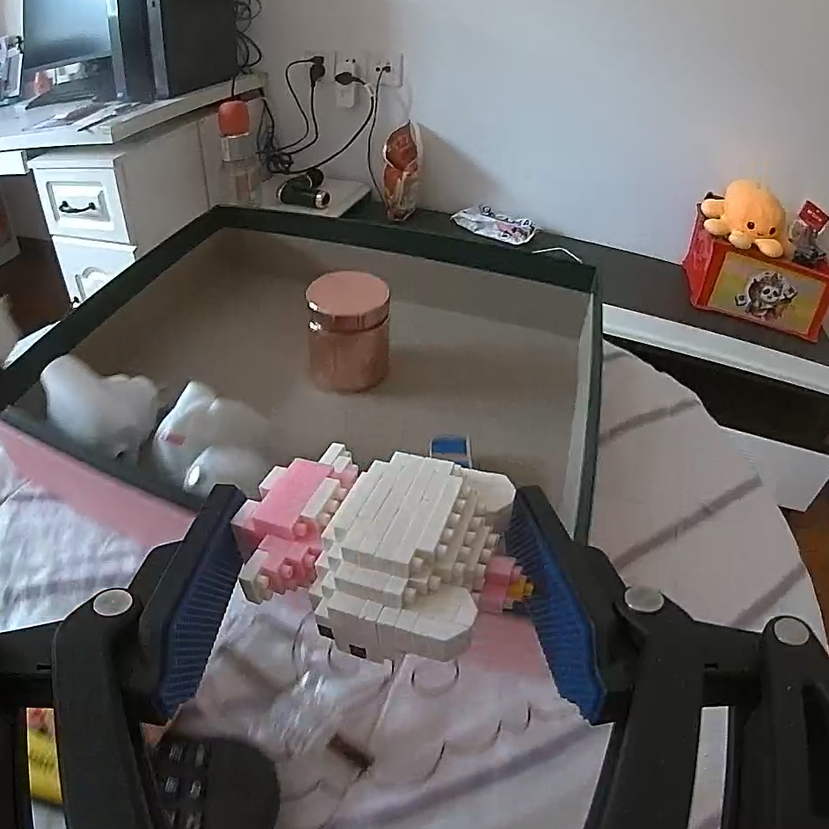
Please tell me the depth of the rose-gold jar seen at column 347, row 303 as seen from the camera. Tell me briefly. The rose-gold jar seen at column 347, row 303 sits 27.6 centimeters from the camera.
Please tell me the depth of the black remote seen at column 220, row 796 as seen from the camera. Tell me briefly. The black remote seen at column 220, row 796 sits 12.9 centimeters from the camera.
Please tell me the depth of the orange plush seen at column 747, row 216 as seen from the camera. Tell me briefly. The orange plush seen at column 747, row 216 sits 82.7 centimeters from the camera.
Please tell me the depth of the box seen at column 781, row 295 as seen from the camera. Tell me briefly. The box seen at column 781, row 295 sits 85.9 centimeters from the camera.
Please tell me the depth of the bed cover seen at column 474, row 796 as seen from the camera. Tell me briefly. The bed cover seen at column 474, row 796 sits 13.7 centimeters from the camera.
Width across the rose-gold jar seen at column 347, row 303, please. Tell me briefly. The width of the rose-gold jar seen at column 347, row 303 is 4.1 centimeters.
